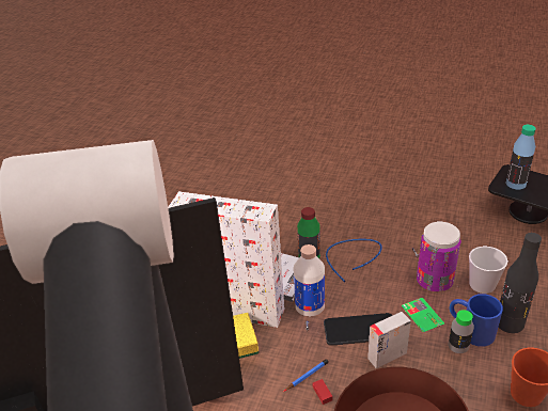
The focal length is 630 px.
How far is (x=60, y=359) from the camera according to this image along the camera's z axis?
15.59 inches

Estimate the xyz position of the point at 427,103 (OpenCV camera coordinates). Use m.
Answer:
(0.501, -0.333, 2.036)

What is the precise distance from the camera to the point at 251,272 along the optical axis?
121.5cm

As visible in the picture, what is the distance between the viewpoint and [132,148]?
467 mm

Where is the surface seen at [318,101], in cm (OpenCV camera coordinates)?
(14.8, -33.7, 207.3)

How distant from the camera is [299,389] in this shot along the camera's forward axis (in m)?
1.16

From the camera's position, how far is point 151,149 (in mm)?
465

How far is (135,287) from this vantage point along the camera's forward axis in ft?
1.41

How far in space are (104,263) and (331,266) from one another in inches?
40.74

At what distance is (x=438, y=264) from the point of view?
1.29 metres

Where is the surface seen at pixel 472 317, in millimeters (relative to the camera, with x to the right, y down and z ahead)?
(387, 218, 1185)

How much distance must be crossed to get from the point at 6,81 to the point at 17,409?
170.6cm

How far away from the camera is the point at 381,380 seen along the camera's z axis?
113.4 centimetres

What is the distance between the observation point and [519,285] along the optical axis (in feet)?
3.81
